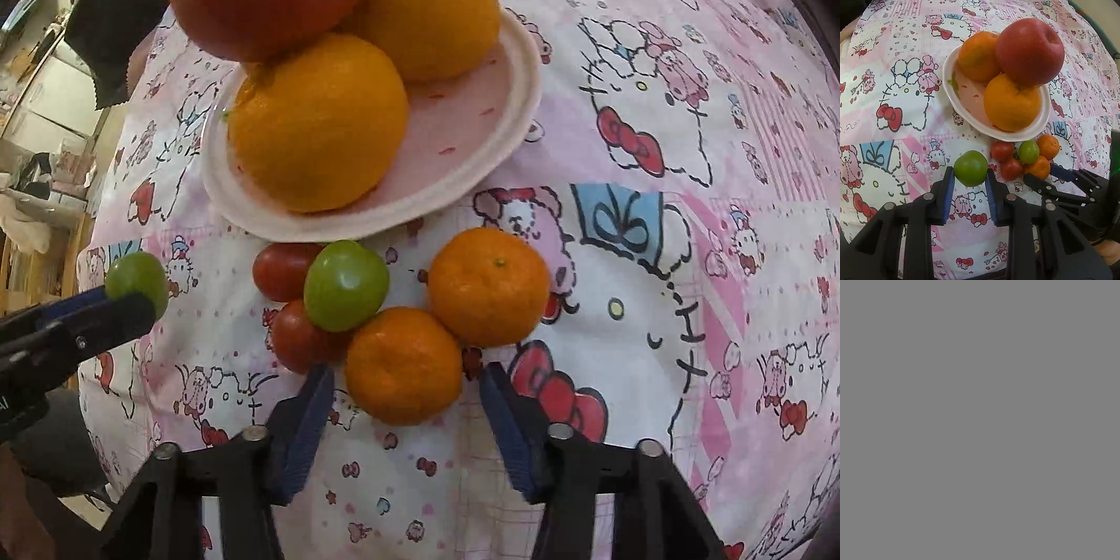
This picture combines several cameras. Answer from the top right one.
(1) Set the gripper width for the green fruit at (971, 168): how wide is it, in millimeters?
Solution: 31mm
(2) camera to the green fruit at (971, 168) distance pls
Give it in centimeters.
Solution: 10.8cm
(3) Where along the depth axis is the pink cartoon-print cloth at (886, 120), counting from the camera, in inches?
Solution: 5.8in
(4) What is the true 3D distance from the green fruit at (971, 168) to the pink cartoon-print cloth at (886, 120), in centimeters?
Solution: 12.6cm
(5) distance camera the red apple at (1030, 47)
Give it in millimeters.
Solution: 91mm
